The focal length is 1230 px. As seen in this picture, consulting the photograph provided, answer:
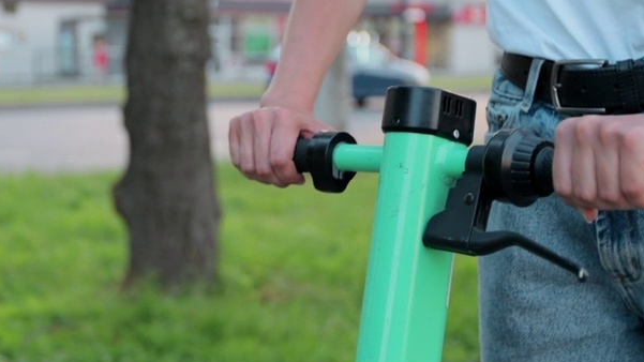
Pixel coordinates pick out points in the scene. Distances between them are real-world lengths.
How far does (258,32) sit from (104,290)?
4037cm

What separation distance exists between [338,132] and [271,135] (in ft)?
0.25

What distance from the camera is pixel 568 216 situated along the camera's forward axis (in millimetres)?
1397

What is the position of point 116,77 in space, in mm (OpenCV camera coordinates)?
(-6851, -3438, 40459)

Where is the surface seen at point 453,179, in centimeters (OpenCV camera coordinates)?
(12, 0, 112)

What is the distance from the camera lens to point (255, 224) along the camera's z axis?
7.38 meters

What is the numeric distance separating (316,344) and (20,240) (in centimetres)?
263

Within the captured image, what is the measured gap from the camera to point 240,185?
31.0ft

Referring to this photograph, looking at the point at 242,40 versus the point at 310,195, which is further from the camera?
the point at 242,40

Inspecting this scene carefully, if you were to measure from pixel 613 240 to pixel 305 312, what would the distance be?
3.87 m

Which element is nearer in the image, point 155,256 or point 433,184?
point 433,184

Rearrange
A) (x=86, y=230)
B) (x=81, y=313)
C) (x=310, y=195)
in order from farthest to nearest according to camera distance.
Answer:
(x=310, y=195) > (x=86, y=230) > (x=81, y=313)

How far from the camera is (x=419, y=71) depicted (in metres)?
27.0

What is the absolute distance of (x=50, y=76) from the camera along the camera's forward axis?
4040cm

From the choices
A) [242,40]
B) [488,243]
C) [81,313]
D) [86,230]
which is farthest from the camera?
[242,40]

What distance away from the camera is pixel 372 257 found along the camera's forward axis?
112 cm

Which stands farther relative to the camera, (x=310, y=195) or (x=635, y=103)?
(x=310, y=195)

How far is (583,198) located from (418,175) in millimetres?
142

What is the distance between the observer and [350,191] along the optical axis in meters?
9.11

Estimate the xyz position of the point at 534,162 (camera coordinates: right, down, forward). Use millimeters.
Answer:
(181, -17, 1077)

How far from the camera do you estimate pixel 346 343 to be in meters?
4.66

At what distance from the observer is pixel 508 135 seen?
109cm

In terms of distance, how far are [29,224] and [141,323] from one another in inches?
106
